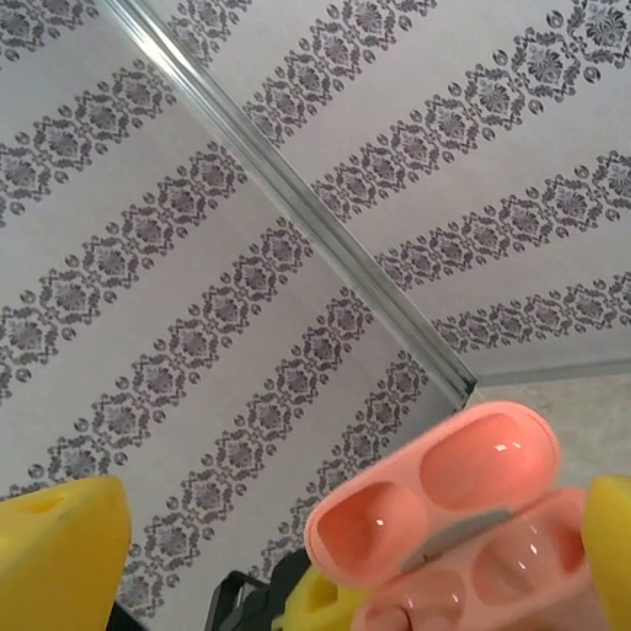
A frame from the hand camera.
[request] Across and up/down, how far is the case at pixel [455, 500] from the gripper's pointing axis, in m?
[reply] right: 0.021 metres, then down: 0.020 metres
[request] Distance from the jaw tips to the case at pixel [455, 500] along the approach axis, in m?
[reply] 0.020 metres
